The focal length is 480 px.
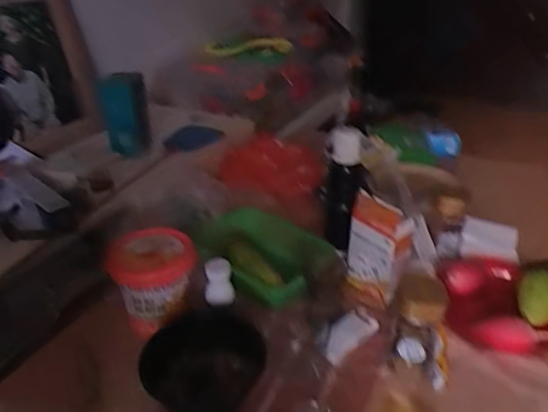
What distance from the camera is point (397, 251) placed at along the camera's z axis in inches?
31.65

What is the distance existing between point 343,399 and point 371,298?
0.230 metres

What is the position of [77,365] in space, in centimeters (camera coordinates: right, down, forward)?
(-29.8, 24.1, 72.9)

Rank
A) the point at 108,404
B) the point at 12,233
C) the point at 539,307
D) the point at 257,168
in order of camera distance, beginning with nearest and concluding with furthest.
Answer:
the point at 108,404, the point at 539,307, the point at 12,233, the point at 257,168

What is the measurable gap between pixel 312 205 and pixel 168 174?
1.067ft

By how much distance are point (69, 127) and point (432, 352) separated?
3.055ft

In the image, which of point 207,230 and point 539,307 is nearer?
point 539,307

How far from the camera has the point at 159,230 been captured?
0.818 m

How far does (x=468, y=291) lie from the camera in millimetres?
822

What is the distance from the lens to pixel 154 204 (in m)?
1.022

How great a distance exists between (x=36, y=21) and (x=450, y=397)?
3.773 feet

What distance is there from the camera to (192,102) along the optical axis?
4.916 ft

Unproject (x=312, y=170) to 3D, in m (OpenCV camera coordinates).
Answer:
(0.089, -0.081, 1.100)

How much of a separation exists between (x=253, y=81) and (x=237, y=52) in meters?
0.249

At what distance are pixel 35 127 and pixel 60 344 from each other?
0.582m

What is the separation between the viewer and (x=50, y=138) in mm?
1114

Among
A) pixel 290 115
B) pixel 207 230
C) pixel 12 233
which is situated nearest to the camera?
pixel 12 233

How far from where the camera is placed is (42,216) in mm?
852

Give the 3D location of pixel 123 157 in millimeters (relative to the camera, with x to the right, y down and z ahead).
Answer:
(-359, -115, 1149)

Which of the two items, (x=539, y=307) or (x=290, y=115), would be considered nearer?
(x=539, y=307)

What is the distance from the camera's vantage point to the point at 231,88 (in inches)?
57.68

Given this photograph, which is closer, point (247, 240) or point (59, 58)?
point (247, 240)

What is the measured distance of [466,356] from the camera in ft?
2.407
